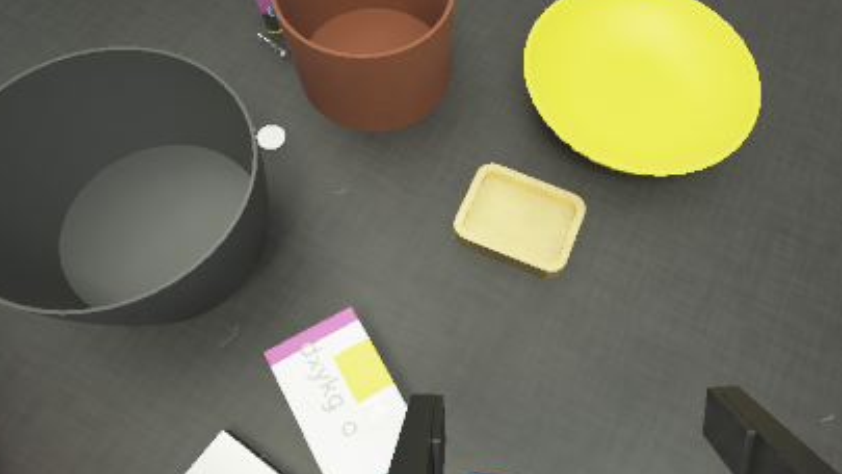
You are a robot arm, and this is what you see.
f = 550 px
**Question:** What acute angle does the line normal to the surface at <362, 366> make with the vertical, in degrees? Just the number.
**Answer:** 0

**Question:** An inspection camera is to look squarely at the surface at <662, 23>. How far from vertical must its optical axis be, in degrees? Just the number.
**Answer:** 42

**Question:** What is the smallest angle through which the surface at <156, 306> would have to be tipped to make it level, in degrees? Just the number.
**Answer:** 81

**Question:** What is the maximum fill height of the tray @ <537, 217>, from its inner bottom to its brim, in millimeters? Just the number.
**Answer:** 8

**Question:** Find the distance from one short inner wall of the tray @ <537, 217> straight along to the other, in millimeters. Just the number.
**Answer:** 60

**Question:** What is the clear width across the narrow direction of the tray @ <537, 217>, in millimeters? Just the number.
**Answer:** 45

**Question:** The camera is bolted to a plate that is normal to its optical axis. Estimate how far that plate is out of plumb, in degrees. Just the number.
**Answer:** 65

